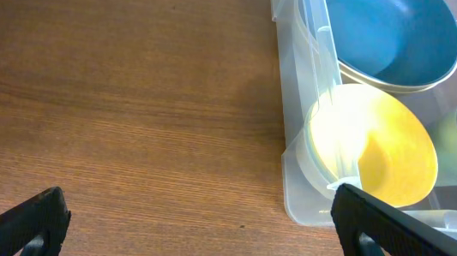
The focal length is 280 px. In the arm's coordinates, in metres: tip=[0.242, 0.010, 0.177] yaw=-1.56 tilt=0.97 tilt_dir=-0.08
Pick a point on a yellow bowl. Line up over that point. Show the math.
Yellow bowl: pixel (367, 128)
Spot straight below the gripper: (174, 235)
Offset right in the image ≈ 0.206 m
Offset up in the image ≈ 0.108 m
Image right, in the arm's axes = (cos(yaw), sin(yaw)) = (cos(-1.56), sin(-1.56)) = (0.011, -1.000)
Image up, in the arm's axes = (-sin(yaw), cos(yaw)) = (1.000, 0.011)
Move = offset right × image right + offset up × image up = 0.206 × (0.011, -1.000) + 0.108 × (1.000, 0.011) = (0.110, -0.205) m
Goal = tip + move = (0.242, 0.010) + (0.110, -0.205) = (0.352, -0.195) m
Length of the move = √(0.110² + (-0.205)²) = 0.233 m
Lined up before the move (within 0.02 m)? 0.233 ≥ 0.02, so no
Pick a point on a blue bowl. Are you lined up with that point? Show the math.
Blue bowl: pixel (392, 19)
Spot straight below the gripper: (174, 235)
Offset right in the image ≈ 0.290 m
Offset up in the image ≈ 0.277 m
Image right, in the arm's axes = (cos(yaw), sin(yaw)) = (cos(-1.56), sin(-1.56)) = (0.011, -1.000)
Image up, in the arm's axes = (-sin(yaw), cos(yaw)) = (1.000, 0.011)
Move = offset right × image right + offset up × image up = 0.290 × (0.011, -1.000) + 0.277 × (1.000, 0.011) = (0.280, -0.287) m
Goal = tip + move = (0.242, 0.010) + (0.280, -0.287) = (0.522, -0.277) m
Length of the move = √(0.280² + (-0.287)²) = 0.401 m
Lined up (within 0.02 m)? 0.401 ≥ 0.02, so no
